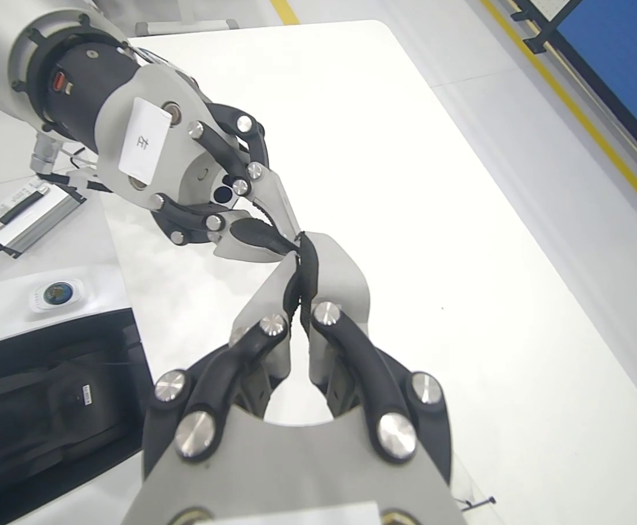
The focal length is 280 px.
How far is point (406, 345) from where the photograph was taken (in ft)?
1.135

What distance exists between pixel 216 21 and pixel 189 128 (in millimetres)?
1700

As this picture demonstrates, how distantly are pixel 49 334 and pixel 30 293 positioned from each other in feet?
0.310

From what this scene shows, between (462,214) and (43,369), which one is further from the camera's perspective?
(43,369)

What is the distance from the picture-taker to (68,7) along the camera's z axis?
4.67 inches

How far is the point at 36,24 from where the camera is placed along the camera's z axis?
11.2 centimetres

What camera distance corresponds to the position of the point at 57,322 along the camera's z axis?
1.648ft

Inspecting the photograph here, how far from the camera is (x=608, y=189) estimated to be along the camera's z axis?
150.2cm

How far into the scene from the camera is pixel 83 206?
0.916 m

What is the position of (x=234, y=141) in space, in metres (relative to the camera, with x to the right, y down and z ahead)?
(-0.046, -0.068, 0.142)

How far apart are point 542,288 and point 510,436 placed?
22.0cm

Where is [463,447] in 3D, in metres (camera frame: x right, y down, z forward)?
(0.174, 0.221, 0.325)

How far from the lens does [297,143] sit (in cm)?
39.5

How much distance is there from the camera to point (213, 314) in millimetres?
298

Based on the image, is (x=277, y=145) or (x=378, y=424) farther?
(x=277, y=145)

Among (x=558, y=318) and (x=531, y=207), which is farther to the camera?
(x=531, y=207)

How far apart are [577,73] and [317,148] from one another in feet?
7.650
